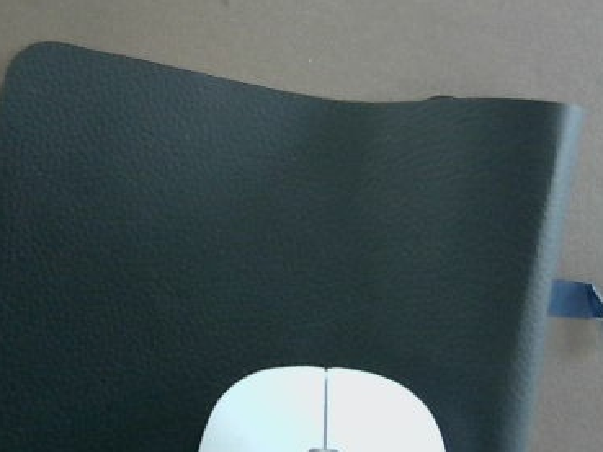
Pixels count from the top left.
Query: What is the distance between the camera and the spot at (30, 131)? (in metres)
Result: Close to 0.192 metres.
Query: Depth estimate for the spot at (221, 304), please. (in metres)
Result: Approximately 0.191 metres.
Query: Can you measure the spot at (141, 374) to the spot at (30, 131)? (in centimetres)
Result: I get 6.8 centimetres.
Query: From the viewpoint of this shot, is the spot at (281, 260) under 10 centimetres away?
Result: no
